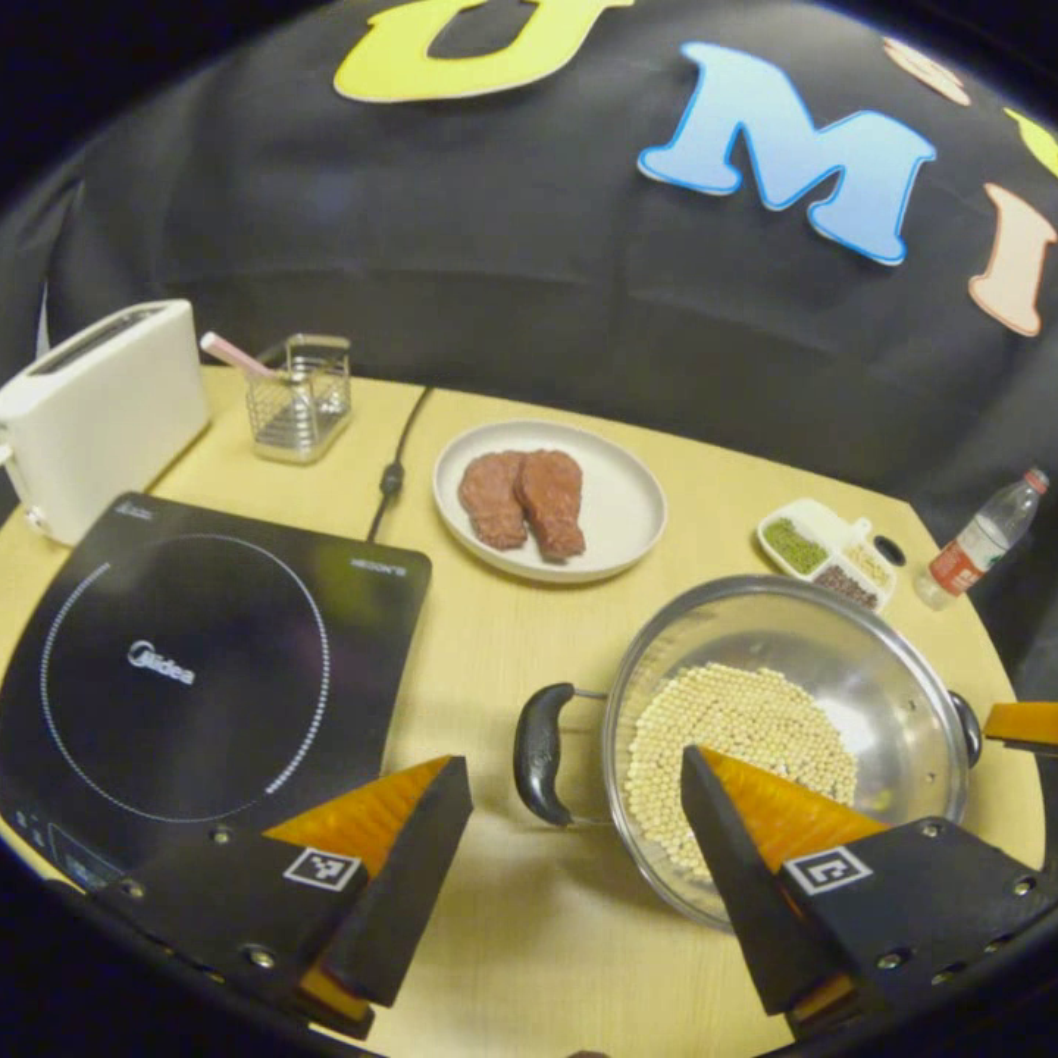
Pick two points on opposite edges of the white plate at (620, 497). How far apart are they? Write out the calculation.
Real span ≈ 21.9 cm
Edge pixels: (434, 476), (662, 527)
Span in pixels = √((662 - 434)² + (527 - 476)²) = 234 px
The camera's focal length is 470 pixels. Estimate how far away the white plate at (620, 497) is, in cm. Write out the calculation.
Distance = focal length · real span / span in pixels = 470 · 21.9 / 234 = 44.0 cm
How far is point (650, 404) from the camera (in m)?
0.61
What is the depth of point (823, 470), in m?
0.69
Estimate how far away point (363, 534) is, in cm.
36.6
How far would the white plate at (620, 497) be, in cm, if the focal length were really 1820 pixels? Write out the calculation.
Distance = focal length · real span / span in pixels = 1820 · 21.9 / 234 = 170.3 cm
